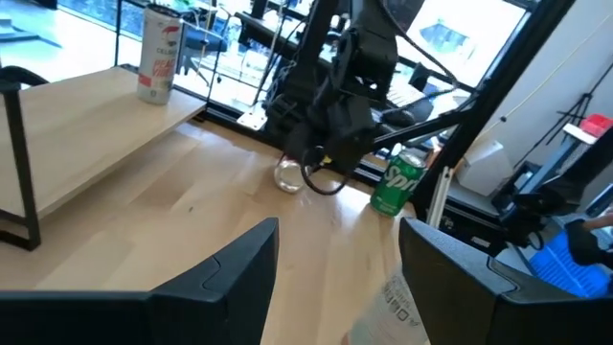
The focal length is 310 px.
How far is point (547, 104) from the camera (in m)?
3.168
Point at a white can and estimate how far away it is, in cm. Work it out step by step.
Location: (163, 29)
Endpoints: (141, 53), (177, 56)
Apparent span = sqrt((177 - 141)^2 + (56 - 53)^2) = 36 px
Real span: about 5.8 cm
Distance from the camera = focal length * real span / apparent span = 310 * 5.8 / 36 = 49.9 cm
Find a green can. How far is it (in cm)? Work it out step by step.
Location: (405, 171)
Endpoints: (380, 213), (414, 154)
Apparent span = sqrt((414 - 380)^2 + (213 - 154)^2) = 68 px
Real span: about 13.1 cm
Distance from the camera = focal length * real span / apparent span = 310 * 13.1 / 68 = 59.7 cm
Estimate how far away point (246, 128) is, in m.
0.679
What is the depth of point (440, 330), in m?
0.079
